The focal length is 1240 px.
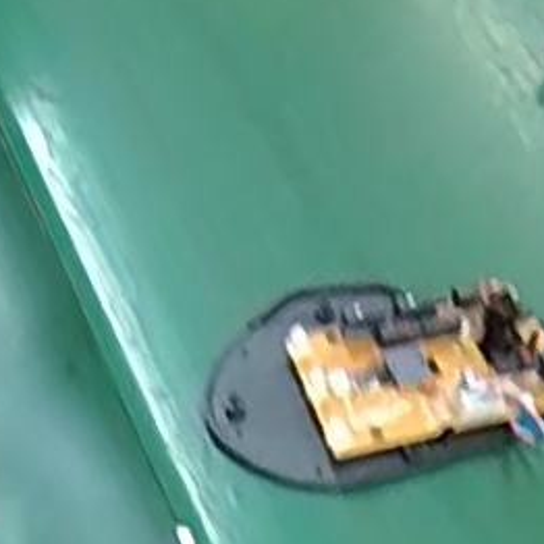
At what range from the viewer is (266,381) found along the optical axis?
1.237ft

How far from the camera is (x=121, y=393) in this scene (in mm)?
379

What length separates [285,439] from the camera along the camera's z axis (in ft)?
1.200

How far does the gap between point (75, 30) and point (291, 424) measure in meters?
0.445

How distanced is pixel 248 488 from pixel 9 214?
135mm

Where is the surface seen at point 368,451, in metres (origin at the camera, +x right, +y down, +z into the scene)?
(0.028, 0.051, 0.358)

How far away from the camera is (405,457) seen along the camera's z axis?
35.8 cm

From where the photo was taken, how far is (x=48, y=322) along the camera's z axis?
0.394m

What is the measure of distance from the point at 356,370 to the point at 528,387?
0.051 metres

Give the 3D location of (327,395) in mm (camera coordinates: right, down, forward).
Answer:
(16, 36, 366)

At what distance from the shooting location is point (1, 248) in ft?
1.358

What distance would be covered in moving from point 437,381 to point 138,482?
0.308 ft

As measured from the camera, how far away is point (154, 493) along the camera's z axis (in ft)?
1.156

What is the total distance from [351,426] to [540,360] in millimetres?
62

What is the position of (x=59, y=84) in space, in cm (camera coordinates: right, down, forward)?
(-13.9, -12.3, 80.5)

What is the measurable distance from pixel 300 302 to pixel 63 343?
76 millimetres

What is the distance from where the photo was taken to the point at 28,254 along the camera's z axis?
16.28 inches

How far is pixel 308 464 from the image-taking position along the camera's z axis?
0.360m
